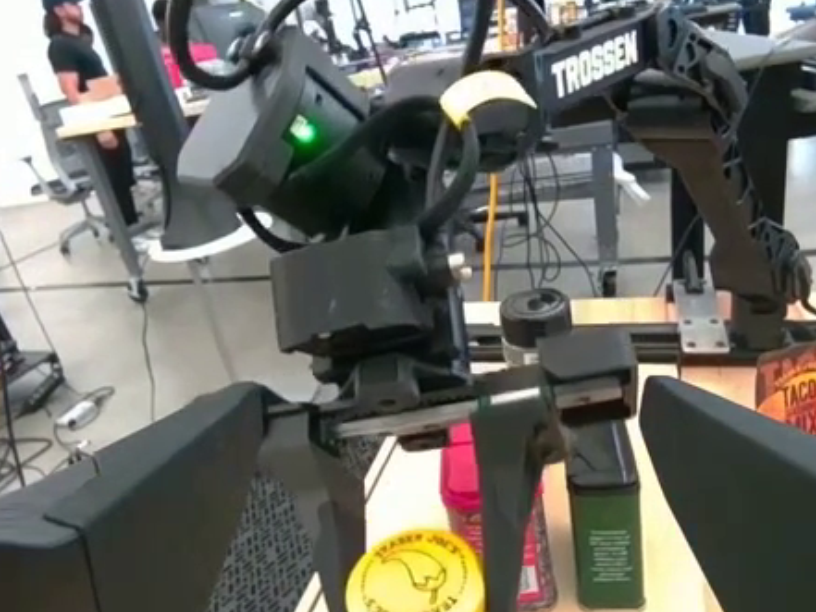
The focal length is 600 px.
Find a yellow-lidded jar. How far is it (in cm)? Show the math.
Location: (415, 581)
Endpoints: (350, 577), (482, 577)
Apparent size = 482 − 350 = 132 px
Physical size ≈ 4.6 cm
Distance = focal length × physical size ÷ apparent size = 600 × 4.6 ÷ 132 = 20.9 cm
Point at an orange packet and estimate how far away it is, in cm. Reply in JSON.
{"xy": [798, 368], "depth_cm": 51.0}
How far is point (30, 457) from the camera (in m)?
2.208
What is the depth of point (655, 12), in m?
0.406
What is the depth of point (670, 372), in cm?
70.9
